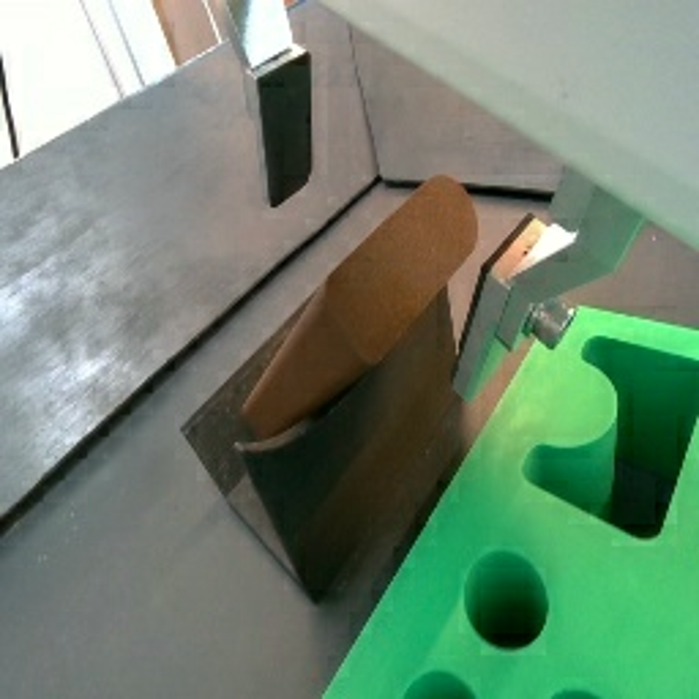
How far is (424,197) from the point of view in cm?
14.0

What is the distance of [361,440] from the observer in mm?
192

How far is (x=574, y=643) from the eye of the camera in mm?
106

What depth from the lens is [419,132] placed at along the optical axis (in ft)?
1.435

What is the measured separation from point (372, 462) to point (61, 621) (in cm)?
18.6

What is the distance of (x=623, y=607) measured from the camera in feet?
0.352

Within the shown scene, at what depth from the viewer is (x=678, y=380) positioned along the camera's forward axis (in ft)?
0.498

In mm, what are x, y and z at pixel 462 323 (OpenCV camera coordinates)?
(79, -14, 279)

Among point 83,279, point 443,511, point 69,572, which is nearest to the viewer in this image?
point 443,511

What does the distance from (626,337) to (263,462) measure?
0.466 ft

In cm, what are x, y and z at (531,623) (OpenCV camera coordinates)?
(5.9, 6.3, 13.1)

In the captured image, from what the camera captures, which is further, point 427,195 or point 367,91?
point 367,91

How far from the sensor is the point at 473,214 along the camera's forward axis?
0.482 feet

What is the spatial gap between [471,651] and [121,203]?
0.398 m

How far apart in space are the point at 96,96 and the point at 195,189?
0.175 metres

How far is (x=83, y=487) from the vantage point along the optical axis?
0.998 ft

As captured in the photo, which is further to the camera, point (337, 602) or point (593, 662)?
point (337, 602)

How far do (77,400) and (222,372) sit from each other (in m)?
0.113

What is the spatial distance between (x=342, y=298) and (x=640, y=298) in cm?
20.9

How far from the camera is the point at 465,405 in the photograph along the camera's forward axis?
23.6cm

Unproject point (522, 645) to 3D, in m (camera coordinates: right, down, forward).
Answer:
(0.060, 0.073, 0.140)

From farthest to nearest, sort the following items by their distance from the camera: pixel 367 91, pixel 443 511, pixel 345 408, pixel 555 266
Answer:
pixel 367 91
pixel 345 408
pixel 443 511
pixel 555 266

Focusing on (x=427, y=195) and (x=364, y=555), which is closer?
(x=427, y=195)
